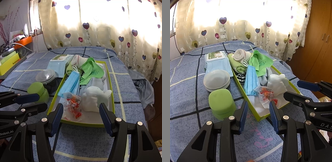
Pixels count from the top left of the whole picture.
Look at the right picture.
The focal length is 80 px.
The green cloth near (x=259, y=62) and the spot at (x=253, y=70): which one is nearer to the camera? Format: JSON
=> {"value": "spot at (x=253, y=70)"}
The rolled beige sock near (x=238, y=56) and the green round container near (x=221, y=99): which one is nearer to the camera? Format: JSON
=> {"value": "green round container"}
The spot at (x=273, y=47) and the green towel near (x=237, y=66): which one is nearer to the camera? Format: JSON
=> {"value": "green towel near (x=237, y=66)"}
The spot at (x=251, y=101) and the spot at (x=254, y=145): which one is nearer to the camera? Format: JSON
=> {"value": "spot at (x=254, y=145)"}
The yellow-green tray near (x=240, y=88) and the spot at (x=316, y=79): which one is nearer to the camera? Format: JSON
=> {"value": "yellow-green tray near (x=240, y=88)"}
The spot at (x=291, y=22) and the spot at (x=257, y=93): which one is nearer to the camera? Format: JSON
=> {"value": "spot at (x=257, y=93)"}
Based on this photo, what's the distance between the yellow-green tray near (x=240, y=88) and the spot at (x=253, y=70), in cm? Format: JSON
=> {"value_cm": 6.0}
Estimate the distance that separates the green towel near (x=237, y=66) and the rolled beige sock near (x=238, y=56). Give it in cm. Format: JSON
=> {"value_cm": 4.1}
